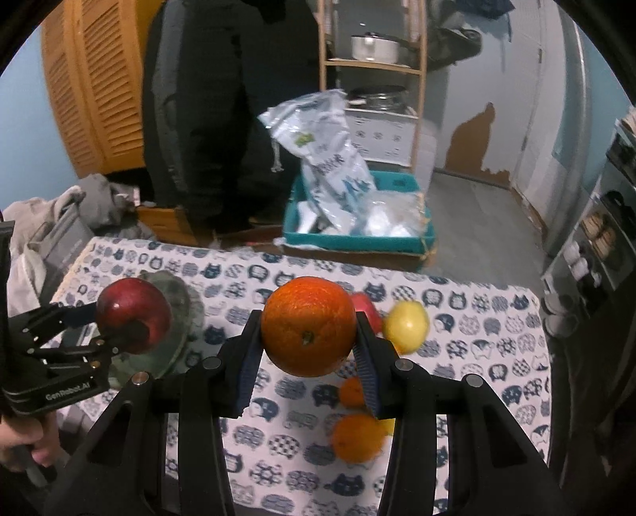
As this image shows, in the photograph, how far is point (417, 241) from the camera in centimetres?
51.1

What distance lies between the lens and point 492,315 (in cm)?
34.6

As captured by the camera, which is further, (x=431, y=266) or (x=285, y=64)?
(x=431, y=266)

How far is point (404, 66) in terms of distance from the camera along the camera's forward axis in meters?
0.50

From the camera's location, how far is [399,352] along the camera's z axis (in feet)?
1.03

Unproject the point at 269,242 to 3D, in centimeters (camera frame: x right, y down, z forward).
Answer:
(-13.2, -4.9, 85.1)

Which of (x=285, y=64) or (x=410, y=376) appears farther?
(x=285, y=64)

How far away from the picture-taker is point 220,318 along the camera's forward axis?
0.37 m

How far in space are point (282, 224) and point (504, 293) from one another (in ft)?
2.41

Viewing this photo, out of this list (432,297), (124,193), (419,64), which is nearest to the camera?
(432,297)

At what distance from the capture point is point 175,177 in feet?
2.07

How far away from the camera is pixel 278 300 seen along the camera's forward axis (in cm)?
10.2

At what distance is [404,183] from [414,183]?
4.0cm

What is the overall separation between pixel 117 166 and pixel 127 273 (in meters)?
0.61

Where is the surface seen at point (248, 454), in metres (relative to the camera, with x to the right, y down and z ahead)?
(-0.077, 0.259, 0.237)

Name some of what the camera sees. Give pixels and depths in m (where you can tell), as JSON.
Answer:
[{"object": "orange", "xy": [309, 325], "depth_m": 0.089}, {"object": "cooking pot", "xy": [373, 46]}, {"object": "wooden shelf", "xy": [373, 66], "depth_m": 0.520}]

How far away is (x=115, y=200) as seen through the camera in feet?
2.48

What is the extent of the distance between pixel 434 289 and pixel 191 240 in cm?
92.7
